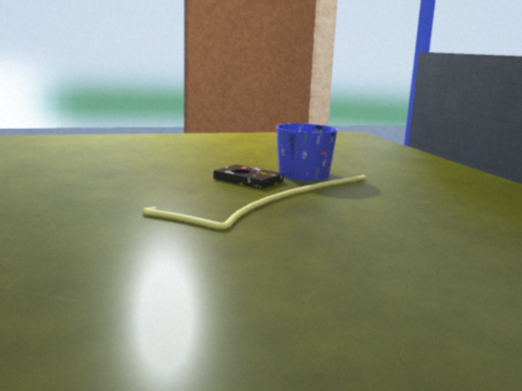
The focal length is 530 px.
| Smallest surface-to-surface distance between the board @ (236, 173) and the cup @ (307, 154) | 22 millimetres |
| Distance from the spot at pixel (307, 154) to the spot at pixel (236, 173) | 99 millimetres |
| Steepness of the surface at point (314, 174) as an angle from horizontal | 83° |
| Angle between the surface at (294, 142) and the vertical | 5° |
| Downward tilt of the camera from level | 16° |
